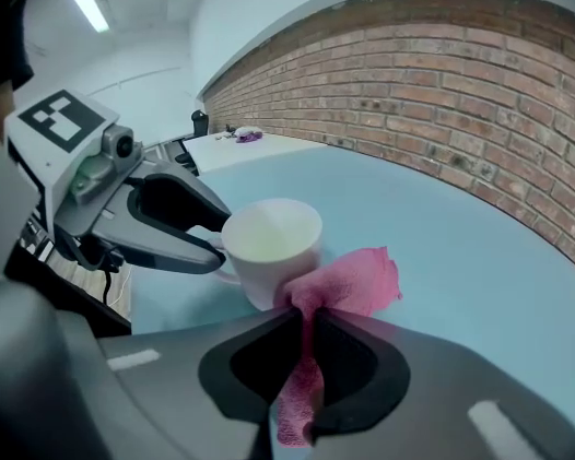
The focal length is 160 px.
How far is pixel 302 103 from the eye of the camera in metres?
0.77

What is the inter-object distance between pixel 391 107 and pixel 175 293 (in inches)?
30.13

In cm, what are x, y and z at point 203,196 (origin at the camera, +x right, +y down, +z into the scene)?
(-7.5, -3.0, 14.0)

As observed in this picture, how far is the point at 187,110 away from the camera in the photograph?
2391mm

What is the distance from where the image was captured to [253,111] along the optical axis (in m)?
1.23

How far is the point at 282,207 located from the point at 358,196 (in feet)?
0.88

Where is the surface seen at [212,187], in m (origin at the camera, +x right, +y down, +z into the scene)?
(-0.212, -0.118, 0.442)

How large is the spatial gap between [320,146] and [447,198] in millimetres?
581

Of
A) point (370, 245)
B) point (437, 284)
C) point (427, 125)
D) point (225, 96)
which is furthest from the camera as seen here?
point (225, 96)

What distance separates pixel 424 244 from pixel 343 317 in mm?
229

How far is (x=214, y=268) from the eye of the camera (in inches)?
4.83

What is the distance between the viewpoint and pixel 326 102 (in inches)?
25.49

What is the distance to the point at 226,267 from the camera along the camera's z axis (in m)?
0.22

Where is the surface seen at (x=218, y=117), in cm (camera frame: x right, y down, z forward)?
(-104.3, -161.1, 205.4)

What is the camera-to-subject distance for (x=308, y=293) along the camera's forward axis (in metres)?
0.10

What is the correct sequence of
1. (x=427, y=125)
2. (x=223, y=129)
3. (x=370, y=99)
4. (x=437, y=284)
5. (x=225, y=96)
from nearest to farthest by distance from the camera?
(x=437, y=284) < (x=427, y=125) < (x=370, y=99) < (x=225, y=96) < (x=223, y=129)

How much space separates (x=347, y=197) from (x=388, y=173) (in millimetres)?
241

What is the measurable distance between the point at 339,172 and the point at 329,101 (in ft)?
1.51

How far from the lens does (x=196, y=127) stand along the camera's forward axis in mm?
2210

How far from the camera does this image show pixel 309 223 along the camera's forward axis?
0.12 meters

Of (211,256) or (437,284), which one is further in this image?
(437,284)

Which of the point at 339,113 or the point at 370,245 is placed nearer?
the point at 370,245

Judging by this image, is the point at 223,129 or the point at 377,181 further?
the point at 223,129
